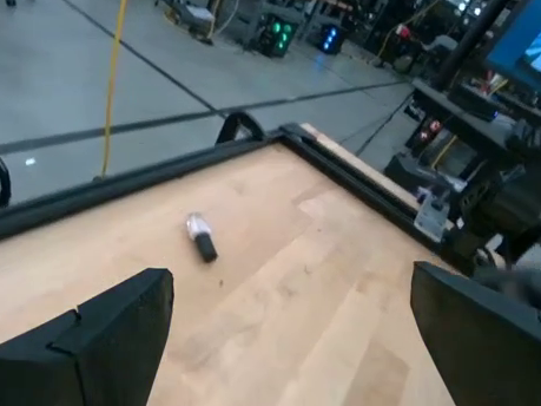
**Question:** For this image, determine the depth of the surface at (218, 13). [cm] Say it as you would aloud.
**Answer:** four hundred sixty-seven centimetres

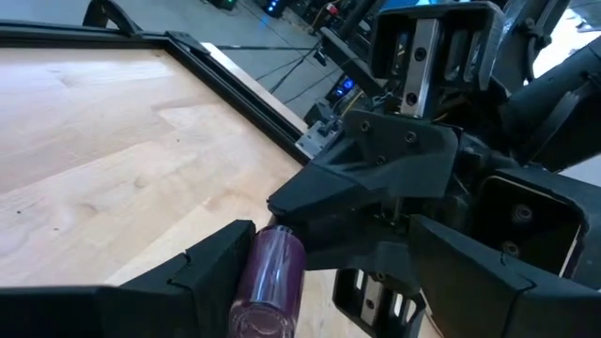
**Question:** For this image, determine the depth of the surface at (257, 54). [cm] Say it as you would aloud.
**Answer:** three hundred seventy centimetres

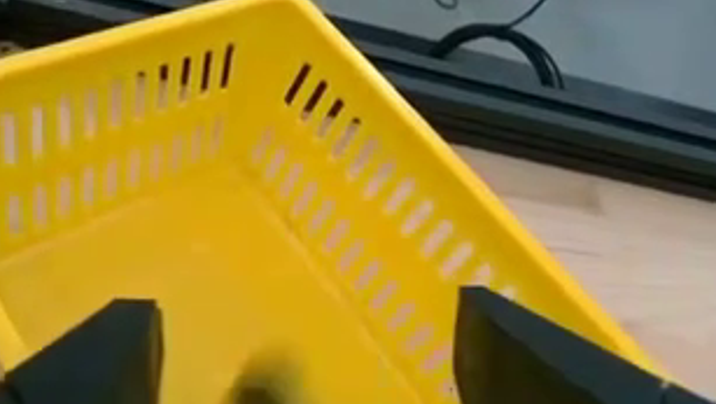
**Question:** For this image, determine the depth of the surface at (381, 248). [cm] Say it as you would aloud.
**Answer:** twenty centimetres

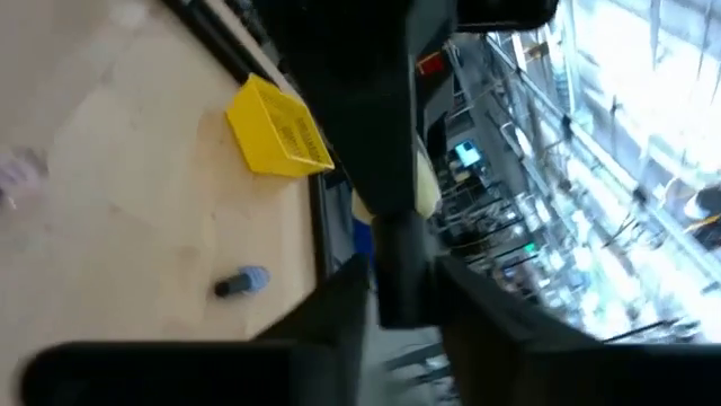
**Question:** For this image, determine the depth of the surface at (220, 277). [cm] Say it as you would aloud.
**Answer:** thirty-one centimetres

